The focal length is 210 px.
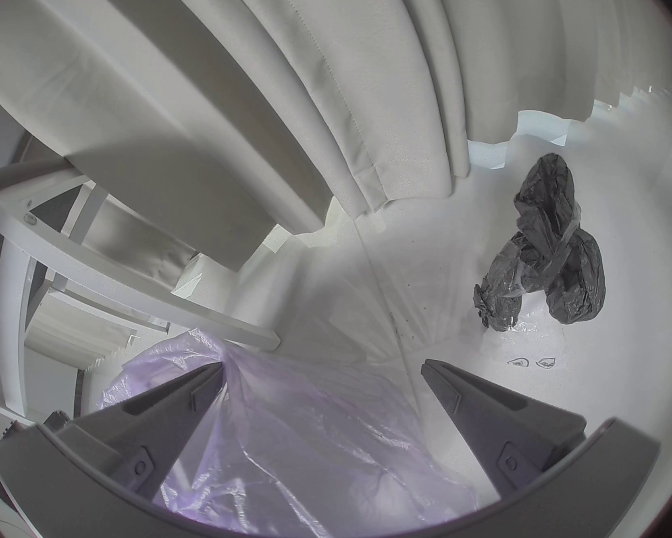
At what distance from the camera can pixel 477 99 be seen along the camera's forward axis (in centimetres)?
23.8

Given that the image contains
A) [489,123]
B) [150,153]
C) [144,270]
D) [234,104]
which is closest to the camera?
[234,104]

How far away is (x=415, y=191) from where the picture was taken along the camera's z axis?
0.297 metres

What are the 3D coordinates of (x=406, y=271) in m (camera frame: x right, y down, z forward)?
(0.105, 0.004, 0.304)

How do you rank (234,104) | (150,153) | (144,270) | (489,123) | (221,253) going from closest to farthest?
(234,104)
(150,153)
(489,123)
(221,253)
(144,270)

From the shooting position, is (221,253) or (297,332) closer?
(297,332)

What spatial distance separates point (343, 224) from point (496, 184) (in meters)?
0.289

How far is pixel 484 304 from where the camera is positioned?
17.5cm

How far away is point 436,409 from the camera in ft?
0.689

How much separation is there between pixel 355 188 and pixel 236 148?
17.9 centimetres

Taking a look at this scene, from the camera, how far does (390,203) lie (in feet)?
1.210

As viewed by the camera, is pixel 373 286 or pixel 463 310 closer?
pixel 463 310

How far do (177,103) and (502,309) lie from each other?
0.417m

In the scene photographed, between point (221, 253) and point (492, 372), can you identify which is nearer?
point (492, 372)

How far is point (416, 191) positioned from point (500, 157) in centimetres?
21.0

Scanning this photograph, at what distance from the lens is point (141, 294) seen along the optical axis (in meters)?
0.160

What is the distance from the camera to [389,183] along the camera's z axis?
29.5 cm

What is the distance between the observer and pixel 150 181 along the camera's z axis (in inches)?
9.89

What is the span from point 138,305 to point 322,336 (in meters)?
0.252

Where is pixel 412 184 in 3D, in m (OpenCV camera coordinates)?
(0.115, -0.123, 0.285)

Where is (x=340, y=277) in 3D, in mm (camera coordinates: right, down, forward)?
(8, 14, 352)

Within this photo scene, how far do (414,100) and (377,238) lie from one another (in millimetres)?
218

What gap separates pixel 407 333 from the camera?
266 millimetres
